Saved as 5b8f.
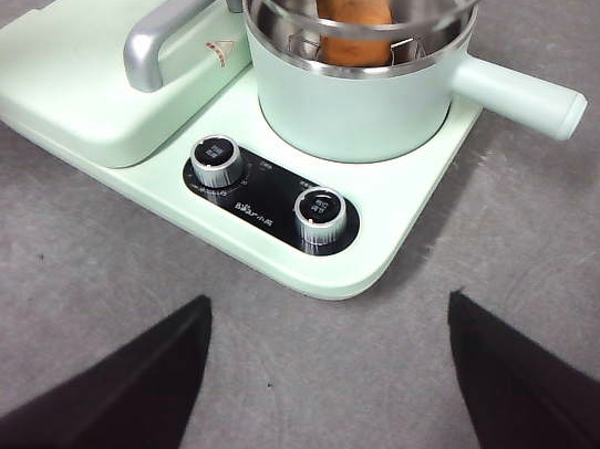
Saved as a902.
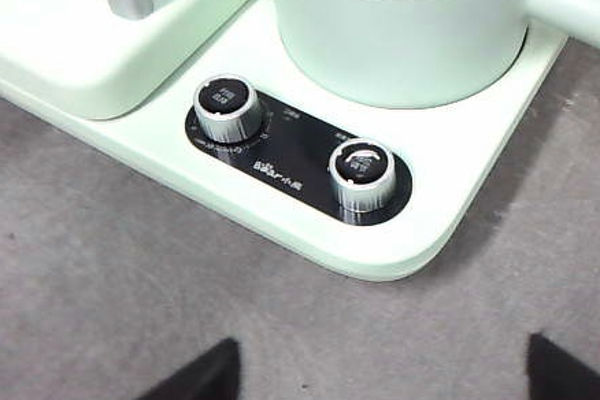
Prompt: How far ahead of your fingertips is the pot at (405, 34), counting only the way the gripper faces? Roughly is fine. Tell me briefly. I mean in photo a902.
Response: 21 cm forward.

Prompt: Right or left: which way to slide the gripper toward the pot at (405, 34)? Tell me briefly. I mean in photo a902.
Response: Right.

